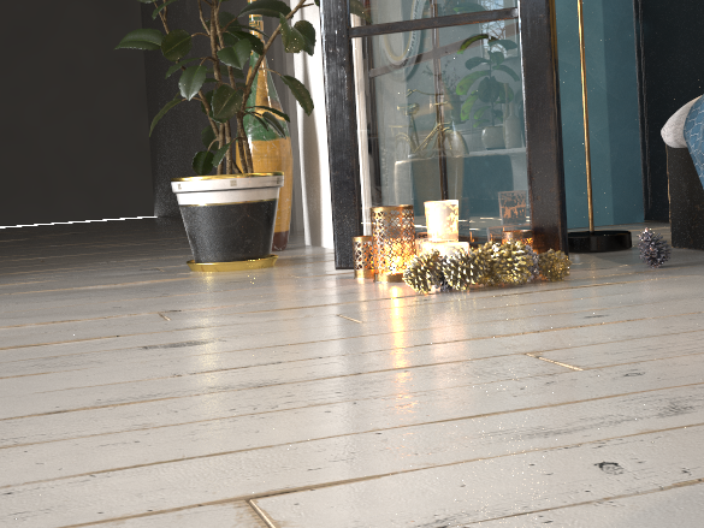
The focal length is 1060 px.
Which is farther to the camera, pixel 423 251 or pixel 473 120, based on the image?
pixel 473 120

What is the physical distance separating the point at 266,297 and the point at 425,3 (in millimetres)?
912

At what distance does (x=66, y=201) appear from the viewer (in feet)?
31.0

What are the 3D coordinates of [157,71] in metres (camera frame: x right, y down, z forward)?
(-1.64, -1.63, 8.93)

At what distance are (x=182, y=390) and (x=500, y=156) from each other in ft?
4.95

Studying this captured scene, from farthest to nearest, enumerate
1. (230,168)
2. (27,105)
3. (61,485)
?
1. (27,105)
2. (230,168)
3. (61,485)

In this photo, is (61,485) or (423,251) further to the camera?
(423,251)

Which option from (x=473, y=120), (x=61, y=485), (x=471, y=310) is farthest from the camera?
(x=473, y=120)

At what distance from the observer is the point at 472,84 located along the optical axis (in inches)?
108

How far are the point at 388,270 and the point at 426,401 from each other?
149 cm

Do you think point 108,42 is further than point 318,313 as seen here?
Yes

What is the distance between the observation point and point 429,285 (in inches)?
91.6

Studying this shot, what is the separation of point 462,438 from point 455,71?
5.96ft

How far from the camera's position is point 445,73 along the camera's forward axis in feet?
9.10

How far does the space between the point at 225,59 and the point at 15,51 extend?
6.75 metres

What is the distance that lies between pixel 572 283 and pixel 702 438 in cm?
137

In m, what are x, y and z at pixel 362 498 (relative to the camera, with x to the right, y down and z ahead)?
(0.01, 0.20, 0.91)

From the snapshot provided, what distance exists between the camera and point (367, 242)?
292 centimetres

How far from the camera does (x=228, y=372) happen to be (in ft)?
5.07

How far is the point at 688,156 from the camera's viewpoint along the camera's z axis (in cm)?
297

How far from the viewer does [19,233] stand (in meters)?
7.47

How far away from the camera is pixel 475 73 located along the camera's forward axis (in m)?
2.74

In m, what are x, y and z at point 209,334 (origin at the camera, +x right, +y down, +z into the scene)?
(-0.26, 0.13, 1.93)
